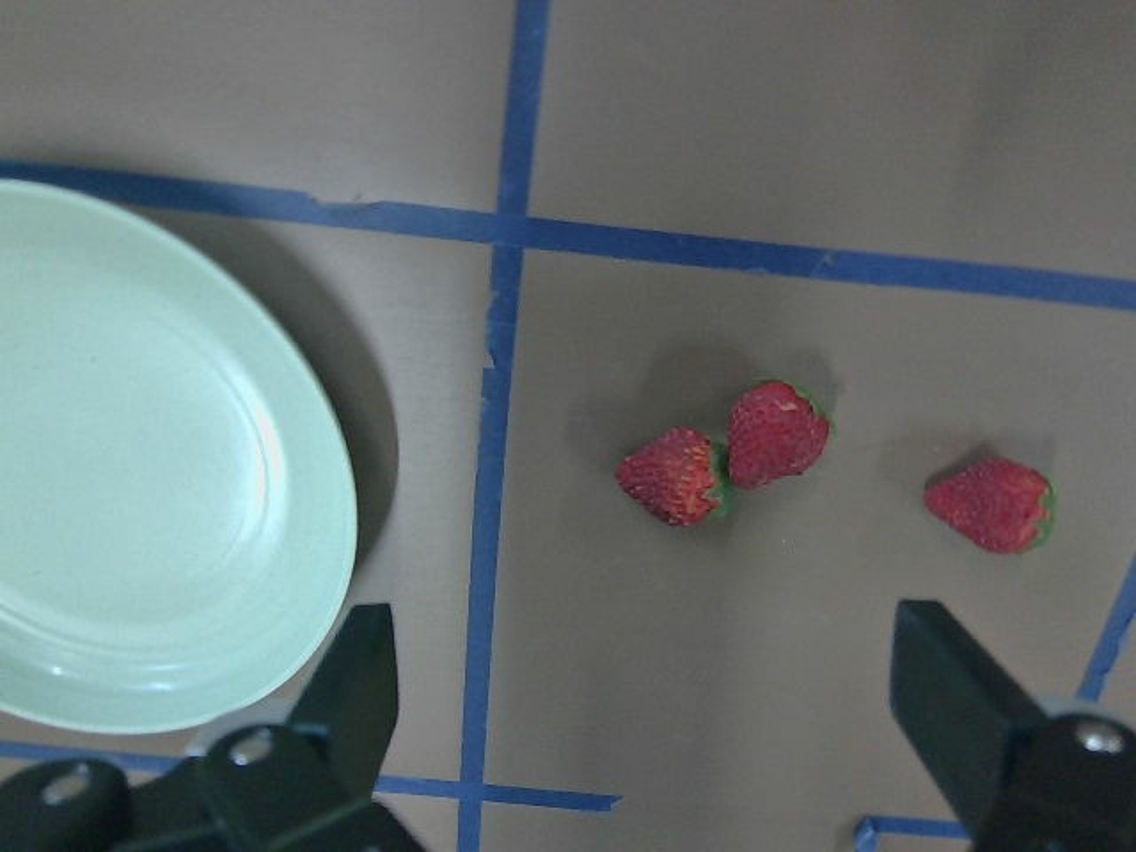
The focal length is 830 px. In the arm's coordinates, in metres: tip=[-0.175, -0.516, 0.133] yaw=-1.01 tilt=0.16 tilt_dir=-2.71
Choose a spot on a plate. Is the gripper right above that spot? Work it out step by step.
Plate: pixel (180, 489)
Where the gripper would land: (630, 401)
Error right in the picture: about -0.157 m
Error up in the picture: about -0.028 m
Picture right, in the arm's axes = (cos(yaw), sin(yaw)) = (cos(-1.01), sin(-1.01)) = (0.532, -0.847)
Picture up, in the arm's axes = (-sin(yaw), cos(yaw)) = (0.847, 0.532)
Move = error right * picture right + error up * picture up = -0.157 * (0.532, -0.847) + (-0.028) * (0.847, 0.532) = (-0.107, 0.118) m
New position = tip + move = (-0.175, -0.516) + (-0.107, 0.118) = (-0.282, -0.398) m
Length of the move = sqrt((-0.107)^2 + 0.118^2) = 0.159 m
Lined up (within 0.02 m)? 0.159 >= 0.02, so no
